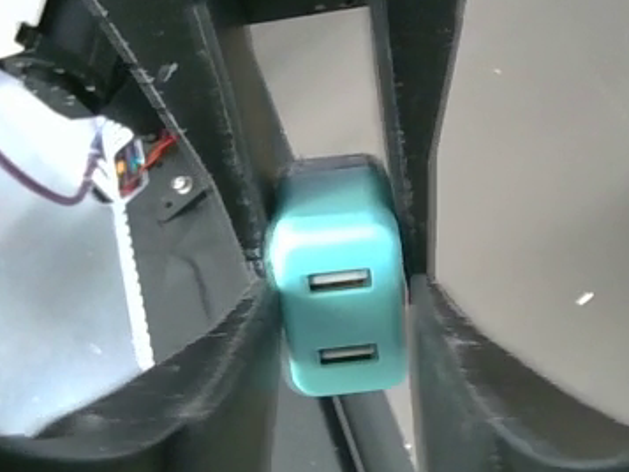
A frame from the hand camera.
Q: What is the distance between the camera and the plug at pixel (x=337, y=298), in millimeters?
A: roughly 139 millimeters
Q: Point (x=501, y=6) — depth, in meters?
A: roughly 0.398 meters
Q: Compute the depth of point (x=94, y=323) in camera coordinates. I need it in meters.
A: roughly 0.540 meters
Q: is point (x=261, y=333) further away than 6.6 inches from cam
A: no
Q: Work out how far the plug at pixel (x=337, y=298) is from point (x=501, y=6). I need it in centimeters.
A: roughly 31.7 centimeters
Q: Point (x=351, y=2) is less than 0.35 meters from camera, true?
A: yes
